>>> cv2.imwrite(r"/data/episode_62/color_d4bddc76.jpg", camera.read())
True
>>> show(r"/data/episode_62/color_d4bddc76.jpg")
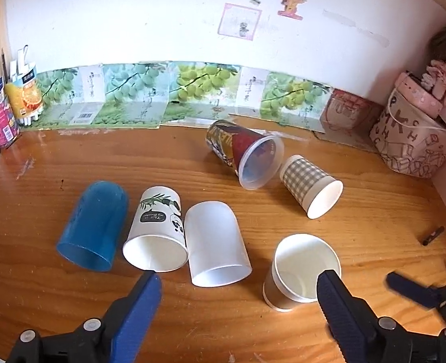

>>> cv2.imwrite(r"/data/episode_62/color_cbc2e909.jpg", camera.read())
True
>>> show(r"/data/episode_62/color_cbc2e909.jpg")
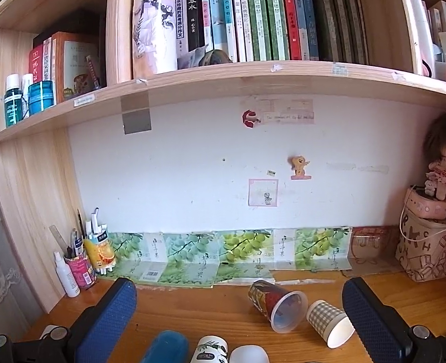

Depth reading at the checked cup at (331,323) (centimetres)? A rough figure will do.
approx. 34 cm
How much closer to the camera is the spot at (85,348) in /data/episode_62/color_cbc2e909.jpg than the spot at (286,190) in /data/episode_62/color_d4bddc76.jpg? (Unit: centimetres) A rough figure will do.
33 cm
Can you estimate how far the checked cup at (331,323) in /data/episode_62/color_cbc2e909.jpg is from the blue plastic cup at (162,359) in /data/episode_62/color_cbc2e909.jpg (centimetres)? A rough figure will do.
approx. 29 cm
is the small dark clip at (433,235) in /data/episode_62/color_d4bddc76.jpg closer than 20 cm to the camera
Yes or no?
no
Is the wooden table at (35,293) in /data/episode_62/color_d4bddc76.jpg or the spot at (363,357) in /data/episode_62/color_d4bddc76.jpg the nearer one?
the spot at (363,357) in /data/episode_62/color_d4bddc76.jpg
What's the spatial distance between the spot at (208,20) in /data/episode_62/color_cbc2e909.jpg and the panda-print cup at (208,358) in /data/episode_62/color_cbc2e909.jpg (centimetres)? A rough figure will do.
approx. 54 cm
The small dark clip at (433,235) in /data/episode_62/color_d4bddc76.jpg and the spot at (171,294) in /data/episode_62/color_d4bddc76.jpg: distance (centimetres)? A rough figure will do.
approx. 50 cm
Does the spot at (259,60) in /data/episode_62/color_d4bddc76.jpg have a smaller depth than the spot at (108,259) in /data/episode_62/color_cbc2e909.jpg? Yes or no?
yes
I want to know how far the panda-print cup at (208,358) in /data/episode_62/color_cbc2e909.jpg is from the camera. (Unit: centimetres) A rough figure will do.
approx. 30 cm
